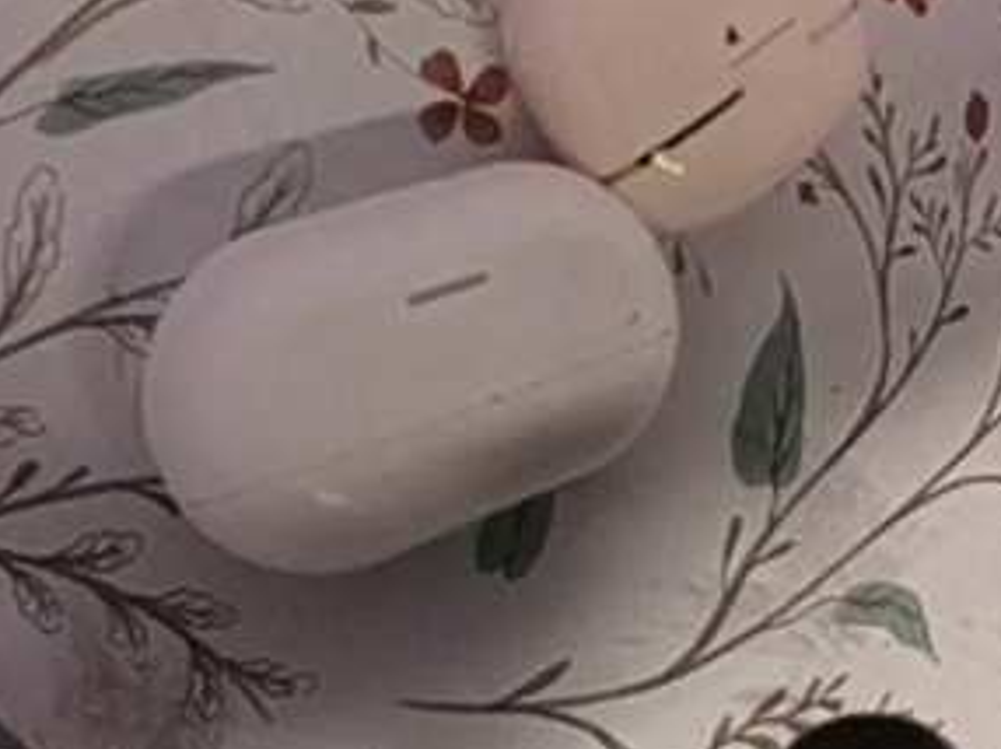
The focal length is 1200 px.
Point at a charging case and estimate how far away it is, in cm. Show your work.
Location: (379, 369)
Endpoints: (359, 206), (465, 524)
Apparent size = √((465 - 359)² + (524 - 206)²) = 335 px
Physical size ≈ 3.8 cm
Distance = focal length × physical size / apparent size = 1200 × 3.8 / 335 = 13.6 cm
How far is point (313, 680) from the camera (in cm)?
14.4
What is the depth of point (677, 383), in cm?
17.3
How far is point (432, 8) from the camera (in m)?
0.152
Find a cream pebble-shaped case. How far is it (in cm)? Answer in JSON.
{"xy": [684, 43], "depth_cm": 14.5}
